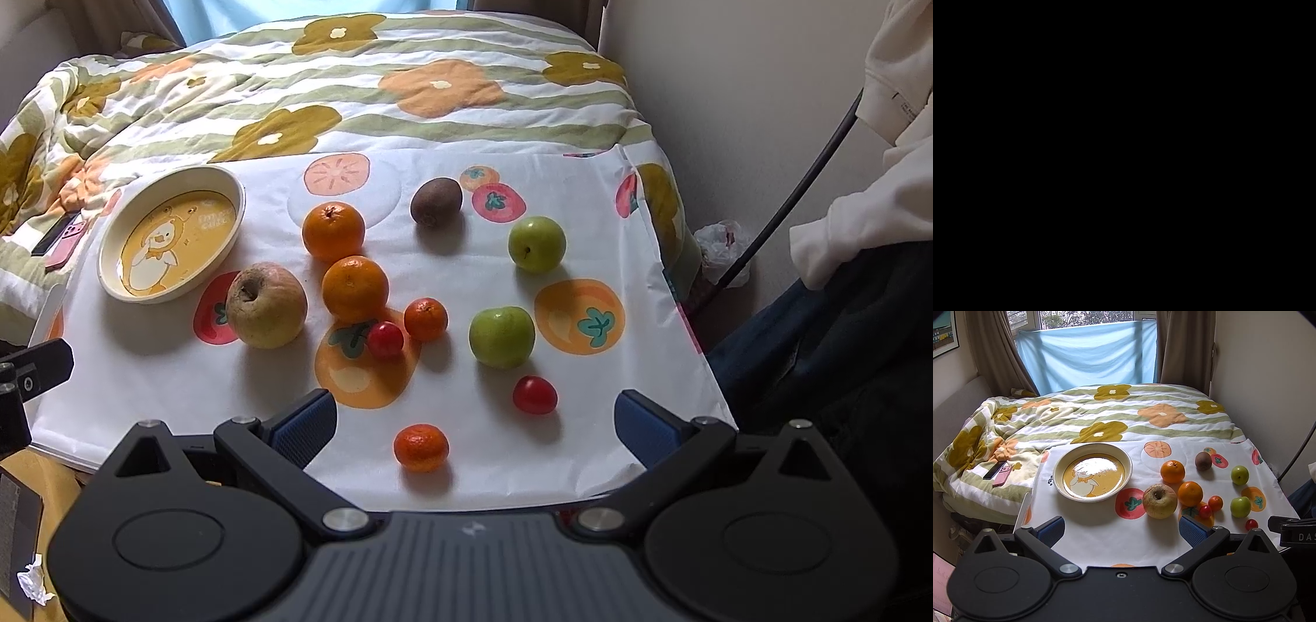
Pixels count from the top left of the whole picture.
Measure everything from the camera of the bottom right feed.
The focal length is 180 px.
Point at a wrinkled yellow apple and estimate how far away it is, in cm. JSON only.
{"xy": [1160, 500], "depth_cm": 34.4}
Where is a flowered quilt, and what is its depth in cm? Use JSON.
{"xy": [1100, 416], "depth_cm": 101.6}
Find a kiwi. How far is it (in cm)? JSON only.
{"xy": [1203, 461], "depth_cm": 44.7}
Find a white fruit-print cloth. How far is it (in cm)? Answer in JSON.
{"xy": [1100, 526], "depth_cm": 37.1}
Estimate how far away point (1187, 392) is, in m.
1.244
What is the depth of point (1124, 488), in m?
0.434
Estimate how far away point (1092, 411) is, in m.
1.085
